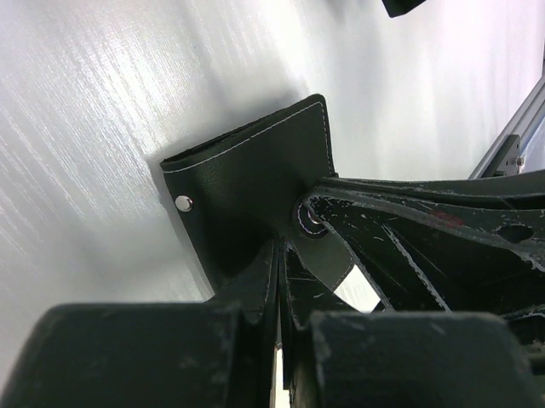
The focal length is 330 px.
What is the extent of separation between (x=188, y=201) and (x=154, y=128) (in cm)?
2.8

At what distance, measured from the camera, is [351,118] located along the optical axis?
0.196 meters

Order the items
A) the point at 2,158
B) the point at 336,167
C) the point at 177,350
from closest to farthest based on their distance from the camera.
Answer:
the point at 177,350 → the point at 2,158 → the point at 336,167

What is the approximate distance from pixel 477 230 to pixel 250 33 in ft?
0.380

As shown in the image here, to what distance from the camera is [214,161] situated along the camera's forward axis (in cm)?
12.4

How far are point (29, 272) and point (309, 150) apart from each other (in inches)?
4.60

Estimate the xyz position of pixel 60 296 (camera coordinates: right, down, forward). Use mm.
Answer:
(-71, 30, 107)

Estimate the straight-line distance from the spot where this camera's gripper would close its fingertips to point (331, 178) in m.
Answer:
0.039

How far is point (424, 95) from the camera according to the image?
25.1 centimetres

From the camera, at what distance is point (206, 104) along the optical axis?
131 millimetres

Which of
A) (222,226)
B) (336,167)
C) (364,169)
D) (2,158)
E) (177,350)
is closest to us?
(177,350)

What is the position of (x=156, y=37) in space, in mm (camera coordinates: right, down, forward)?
(-41, -57, 113)

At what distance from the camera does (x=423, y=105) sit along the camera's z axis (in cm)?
25.3

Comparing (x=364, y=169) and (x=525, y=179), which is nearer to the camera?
(x=525, y=179)

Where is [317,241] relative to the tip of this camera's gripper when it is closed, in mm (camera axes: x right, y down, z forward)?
(20, 1, 27)

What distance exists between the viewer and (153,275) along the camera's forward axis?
12.8 centimetres

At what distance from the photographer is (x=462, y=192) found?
12.7 centimetres

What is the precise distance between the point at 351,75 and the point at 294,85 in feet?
0.153

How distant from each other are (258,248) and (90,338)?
0.388 feet

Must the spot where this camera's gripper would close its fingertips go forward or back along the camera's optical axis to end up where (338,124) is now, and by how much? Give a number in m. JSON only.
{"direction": "forward", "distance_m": 0.039}

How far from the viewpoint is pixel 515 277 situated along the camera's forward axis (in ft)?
0.395

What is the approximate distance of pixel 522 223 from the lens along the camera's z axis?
0.353 feet

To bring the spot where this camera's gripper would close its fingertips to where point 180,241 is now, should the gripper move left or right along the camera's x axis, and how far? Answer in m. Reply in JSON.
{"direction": "left", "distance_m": 0.039}

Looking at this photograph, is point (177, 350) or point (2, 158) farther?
point (2, 158)

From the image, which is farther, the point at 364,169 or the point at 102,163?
the point at 364,169

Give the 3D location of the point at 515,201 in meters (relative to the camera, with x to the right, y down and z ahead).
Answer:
(0.085, -0.001, 0.117)
